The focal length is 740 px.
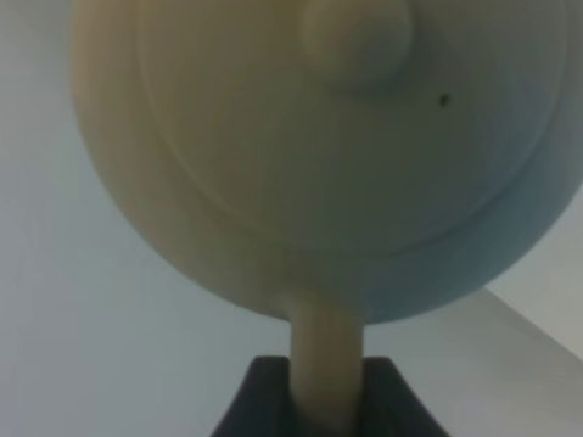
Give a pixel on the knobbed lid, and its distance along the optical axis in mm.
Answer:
(357, 26), 94 mm

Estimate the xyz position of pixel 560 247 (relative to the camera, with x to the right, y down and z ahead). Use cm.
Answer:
(11.1, 1.2, 30.6)

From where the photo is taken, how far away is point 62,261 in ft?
1.065

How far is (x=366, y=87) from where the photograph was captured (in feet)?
0.322

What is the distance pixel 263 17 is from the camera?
95 millimetres

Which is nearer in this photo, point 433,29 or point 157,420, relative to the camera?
point 433,29

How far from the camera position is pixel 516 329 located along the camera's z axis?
354 mm

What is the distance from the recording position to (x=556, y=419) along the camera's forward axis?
37.3 centimetres

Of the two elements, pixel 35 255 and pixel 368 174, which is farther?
pixel 35 255

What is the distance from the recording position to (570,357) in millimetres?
361

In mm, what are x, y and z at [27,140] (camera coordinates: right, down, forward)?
(-109, -32, 310)

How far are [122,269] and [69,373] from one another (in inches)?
2.06

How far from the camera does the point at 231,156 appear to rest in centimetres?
10.0

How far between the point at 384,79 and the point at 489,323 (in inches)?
10.91

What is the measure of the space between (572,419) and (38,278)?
0.868ft

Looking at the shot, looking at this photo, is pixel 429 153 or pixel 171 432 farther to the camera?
pixel 171 432

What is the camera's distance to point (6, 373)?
0.334 m

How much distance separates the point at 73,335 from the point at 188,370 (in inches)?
2.10
